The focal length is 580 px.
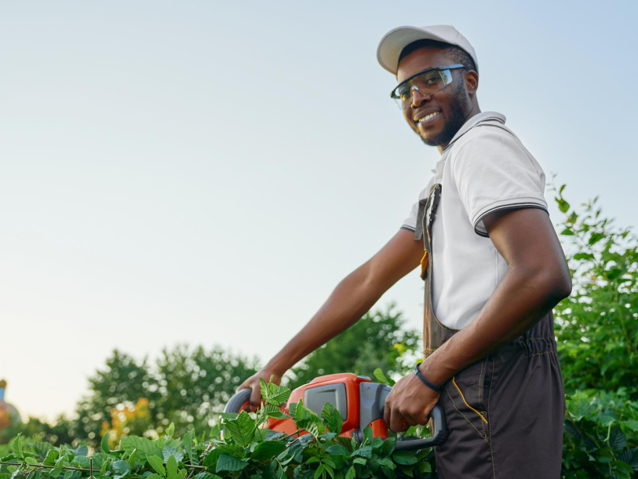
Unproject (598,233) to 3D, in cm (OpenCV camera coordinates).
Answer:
(177, -4, 375)

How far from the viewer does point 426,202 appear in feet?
7.70

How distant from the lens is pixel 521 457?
175cm

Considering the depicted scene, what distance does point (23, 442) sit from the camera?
1937mm

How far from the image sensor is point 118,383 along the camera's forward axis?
40.5m

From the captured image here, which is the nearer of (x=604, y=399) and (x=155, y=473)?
(x=155, y=473)

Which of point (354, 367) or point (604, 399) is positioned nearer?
point (604, 399)

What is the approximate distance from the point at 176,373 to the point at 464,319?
42516mm

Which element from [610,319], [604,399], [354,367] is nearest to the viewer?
[604,399]

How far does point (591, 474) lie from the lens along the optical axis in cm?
255

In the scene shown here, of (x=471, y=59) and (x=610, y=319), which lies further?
(x=610, y=319)

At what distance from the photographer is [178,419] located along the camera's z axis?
124ft

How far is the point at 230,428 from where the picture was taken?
1.66m

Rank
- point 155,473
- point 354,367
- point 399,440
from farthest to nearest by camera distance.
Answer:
point 354,367
point 399,440
point 155,473

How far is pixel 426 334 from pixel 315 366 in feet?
121

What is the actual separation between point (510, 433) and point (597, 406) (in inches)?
57.6

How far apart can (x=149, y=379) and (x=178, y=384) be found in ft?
7.12

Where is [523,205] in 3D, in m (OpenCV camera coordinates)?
(0.60, -0.10, 1.74)

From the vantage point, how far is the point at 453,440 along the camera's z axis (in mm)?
1857

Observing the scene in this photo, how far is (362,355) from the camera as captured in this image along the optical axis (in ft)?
114

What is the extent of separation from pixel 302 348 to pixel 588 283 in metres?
2.45

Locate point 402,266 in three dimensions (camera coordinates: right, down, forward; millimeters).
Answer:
(394, 129, 2761)

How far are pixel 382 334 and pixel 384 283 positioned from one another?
1471 inches
